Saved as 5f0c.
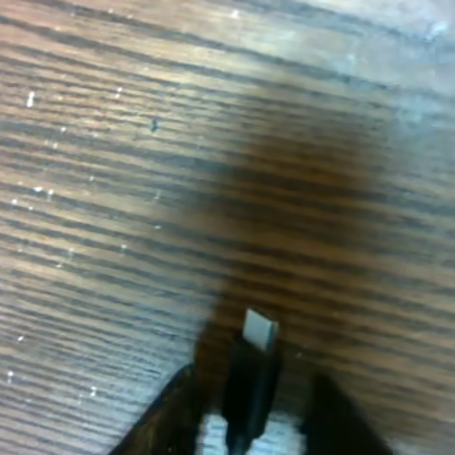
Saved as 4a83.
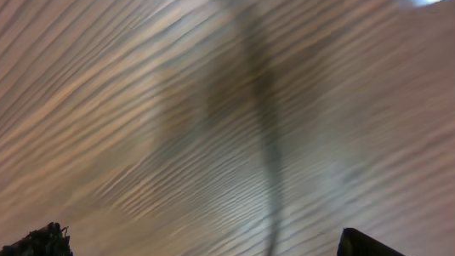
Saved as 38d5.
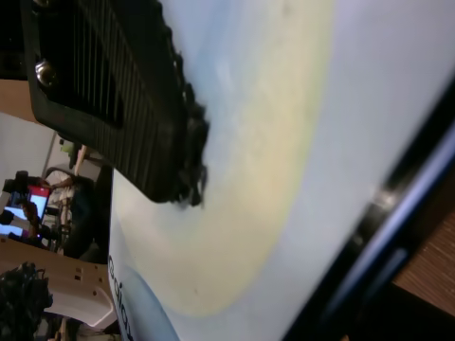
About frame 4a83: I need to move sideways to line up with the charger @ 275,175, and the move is 5.1 cm right.
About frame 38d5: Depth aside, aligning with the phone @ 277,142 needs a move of 1.2 cm right and 5.6 cm up.
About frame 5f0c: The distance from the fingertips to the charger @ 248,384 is 0.4 cm.
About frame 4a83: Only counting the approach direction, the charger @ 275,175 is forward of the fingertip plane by 10.5 cm.
